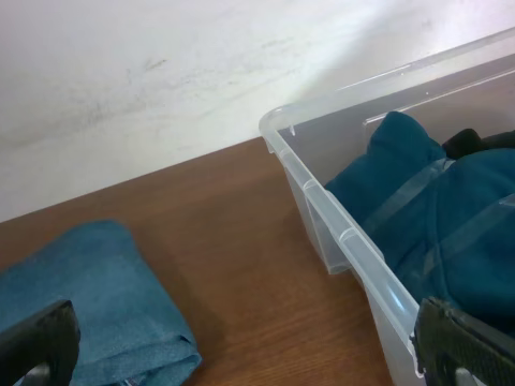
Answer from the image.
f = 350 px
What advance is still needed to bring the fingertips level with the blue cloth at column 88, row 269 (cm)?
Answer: ~19.5 cm.
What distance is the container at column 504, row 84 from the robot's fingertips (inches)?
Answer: ~14.6 in.
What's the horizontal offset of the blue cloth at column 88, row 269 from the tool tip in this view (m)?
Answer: 0.155 m to the left.
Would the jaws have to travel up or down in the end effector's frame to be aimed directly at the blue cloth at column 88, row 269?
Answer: Down.
